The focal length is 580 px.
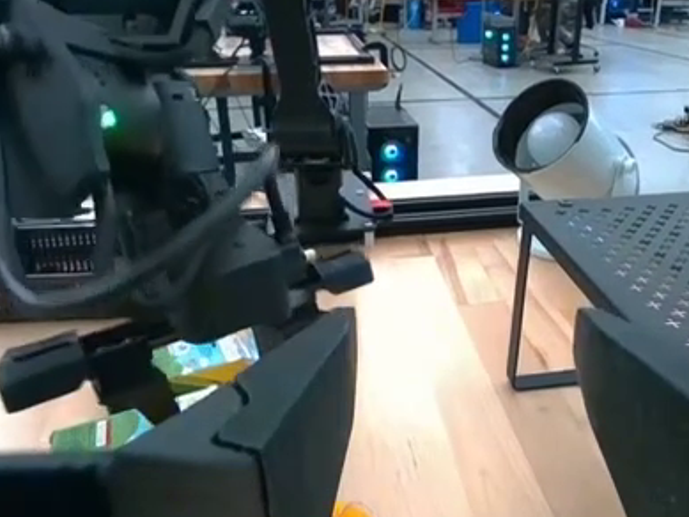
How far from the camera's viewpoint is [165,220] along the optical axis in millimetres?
253

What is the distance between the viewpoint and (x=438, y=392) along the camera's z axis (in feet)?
1.442

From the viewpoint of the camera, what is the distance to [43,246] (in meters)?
0.649

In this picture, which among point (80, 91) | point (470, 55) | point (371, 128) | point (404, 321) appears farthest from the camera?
point (470, 55)

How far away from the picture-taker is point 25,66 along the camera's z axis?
23.4 cm

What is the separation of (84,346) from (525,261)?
0.910ft

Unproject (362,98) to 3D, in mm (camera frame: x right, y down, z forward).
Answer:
(66, -542, 1934)

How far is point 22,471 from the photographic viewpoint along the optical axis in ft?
0.122

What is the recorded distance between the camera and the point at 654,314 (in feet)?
0.793

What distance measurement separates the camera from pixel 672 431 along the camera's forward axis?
0.070 meters

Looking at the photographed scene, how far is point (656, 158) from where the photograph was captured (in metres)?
3.211

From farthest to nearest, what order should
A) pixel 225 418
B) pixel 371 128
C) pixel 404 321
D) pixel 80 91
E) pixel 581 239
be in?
pixel 371 128 → pixel 404 321 → pixel 581 239 → pixel 80 91 → pixel 225 418

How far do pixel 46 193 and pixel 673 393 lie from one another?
0.230 m

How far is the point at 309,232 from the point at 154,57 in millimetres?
423

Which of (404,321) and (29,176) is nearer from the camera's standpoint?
(29,176)

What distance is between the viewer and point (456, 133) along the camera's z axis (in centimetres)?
354.4

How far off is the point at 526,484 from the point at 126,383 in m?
0.243

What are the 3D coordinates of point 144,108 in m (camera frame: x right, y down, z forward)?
(-0.080, -0.061, 0.243)

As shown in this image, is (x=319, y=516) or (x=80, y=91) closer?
(x=319, y=516)

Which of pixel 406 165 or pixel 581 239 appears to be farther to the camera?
pixel 406 165

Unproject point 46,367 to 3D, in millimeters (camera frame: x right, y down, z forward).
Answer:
(-128, 47, 272)

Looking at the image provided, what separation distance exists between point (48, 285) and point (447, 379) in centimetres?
36.0

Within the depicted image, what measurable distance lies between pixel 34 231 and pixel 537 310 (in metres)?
0.525
